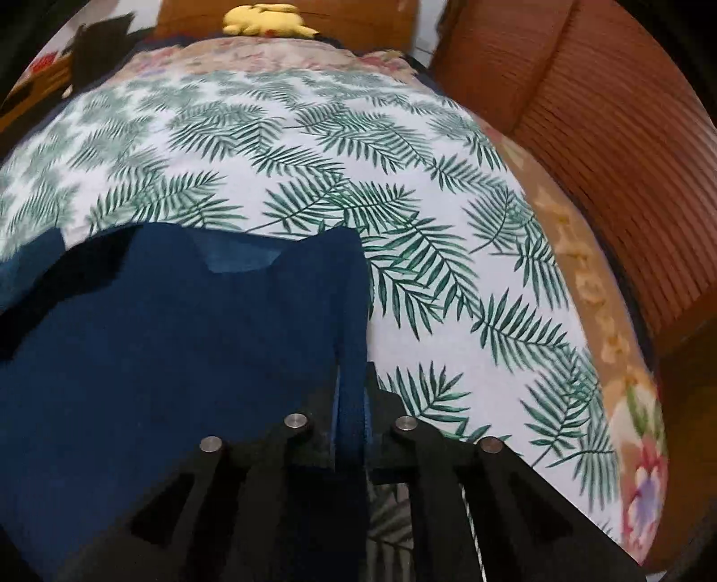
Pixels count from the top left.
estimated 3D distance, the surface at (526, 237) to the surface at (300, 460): 29.9 cm.
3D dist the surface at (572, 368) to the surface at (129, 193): 47.1 cm.
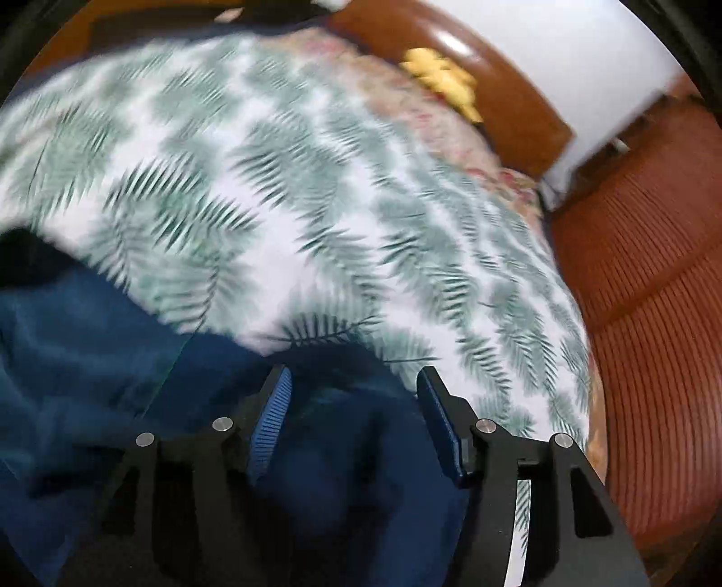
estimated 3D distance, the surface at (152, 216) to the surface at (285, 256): 12.4 cm.
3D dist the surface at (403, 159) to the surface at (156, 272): 46.1 cm.
